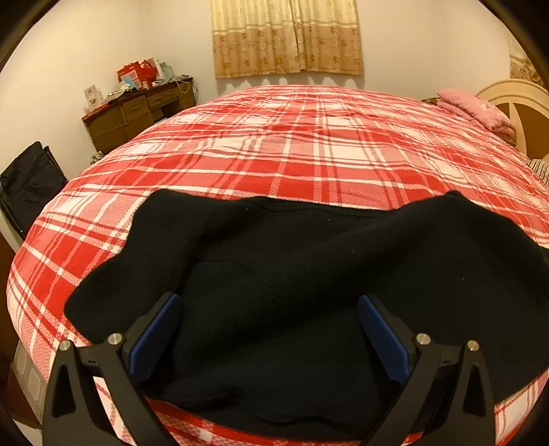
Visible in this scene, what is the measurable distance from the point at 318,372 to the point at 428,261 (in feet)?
0.32

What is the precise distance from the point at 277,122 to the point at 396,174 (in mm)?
247

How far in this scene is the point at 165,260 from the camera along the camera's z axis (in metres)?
0.11

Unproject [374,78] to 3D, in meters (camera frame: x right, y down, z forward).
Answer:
(1.081, -1.594, 1.503)

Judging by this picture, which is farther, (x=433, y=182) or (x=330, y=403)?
(x=433, y=182)

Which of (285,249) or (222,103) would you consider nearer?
(285,249)

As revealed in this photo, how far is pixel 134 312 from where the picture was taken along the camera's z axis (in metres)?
0.09

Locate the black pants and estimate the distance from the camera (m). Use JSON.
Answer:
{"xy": [292, 274], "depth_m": 0.099}

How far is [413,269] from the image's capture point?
0.11 metres

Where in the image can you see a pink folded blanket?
(473, 109)

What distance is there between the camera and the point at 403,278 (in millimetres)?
106

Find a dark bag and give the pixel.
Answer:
(31, 185)

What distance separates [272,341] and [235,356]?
0.065 ft

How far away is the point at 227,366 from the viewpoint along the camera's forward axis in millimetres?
84

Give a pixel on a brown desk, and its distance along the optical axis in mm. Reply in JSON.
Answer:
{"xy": [137, 113], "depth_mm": 1263}

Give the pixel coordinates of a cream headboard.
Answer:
(515,102)

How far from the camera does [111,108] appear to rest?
1.09 meters

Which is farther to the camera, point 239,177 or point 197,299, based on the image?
point 239,177

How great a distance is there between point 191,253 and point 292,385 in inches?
3.49

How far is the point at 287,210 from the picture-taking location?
0.15m

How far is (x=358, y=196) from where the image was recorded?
174mm

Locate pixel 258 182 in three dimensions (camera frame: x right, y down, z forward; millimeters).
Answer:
(-9, -49, 197)
